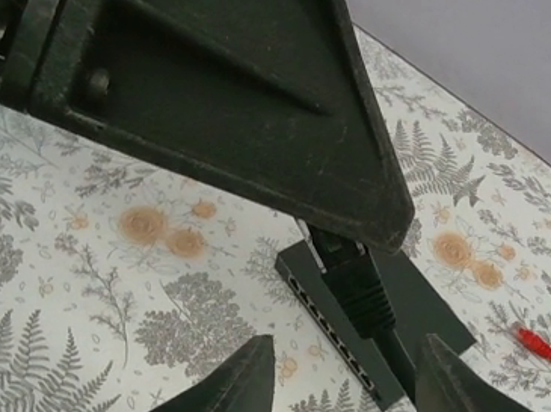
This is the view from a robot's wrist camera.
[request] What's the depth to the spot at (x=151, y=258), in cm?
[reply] 51.9 cm
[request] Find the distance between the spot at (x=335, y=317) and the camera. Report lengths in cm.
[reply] 48.1 cm
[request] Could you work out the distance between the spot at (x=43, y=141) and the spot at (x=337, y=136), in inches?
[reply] 19.7 in
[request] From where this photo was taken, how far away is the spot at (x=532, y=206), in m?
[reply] 0.607 m
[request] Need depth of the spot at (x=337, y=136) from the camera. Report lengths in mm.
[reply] 130 mm
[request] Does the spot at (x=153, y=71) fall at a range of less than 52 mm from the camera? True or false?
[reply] False
